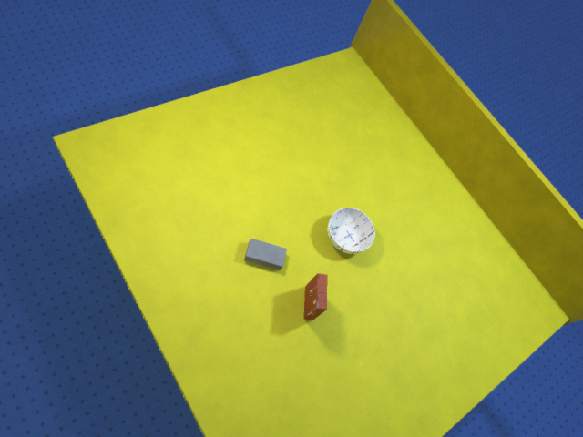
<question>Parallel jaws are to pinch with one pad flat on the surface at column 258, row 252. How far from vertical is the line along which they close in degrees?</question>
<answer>Approximately 0 degrees.</answer>
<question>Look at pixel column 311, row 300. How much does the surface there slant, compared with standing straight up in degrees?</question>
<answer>Approximately 0 degrees.</answer>
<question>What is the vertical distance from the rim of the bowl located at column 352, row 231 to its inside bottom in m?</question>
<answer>Approximately 0.05 meters.</answer>
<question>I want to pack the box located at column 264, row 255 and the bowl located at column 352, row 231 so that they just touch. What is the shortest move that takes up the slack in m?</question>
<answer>Approximately 0.11 meters.</answer>
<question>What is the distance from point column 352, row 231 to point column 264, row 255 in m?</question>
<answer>Approximately 0.25 meters.</answer>
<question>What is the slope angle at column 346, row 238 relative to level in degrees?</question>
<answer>Approximately 0 degrees.</answer>
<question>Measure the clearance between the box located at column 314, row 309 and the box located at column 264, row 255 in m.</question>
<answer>Approximately 0.07 meters.</answer>
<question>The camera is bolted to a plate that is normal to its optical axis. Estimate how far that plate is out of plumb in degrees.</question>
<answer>Approximately 60 degrees.</answer>
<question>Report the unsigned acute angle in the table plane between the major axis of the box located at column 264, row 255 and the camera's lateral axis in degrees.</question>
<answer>Approximately 12 degrees.</answer>
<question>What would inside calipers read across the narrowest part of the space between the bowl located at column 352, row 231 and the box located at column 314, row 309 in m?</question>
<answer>Approximately 0.10 meters.</answer>
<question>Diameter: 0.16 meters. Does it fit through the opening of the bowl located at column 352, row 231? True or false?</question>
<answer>False.</answer>
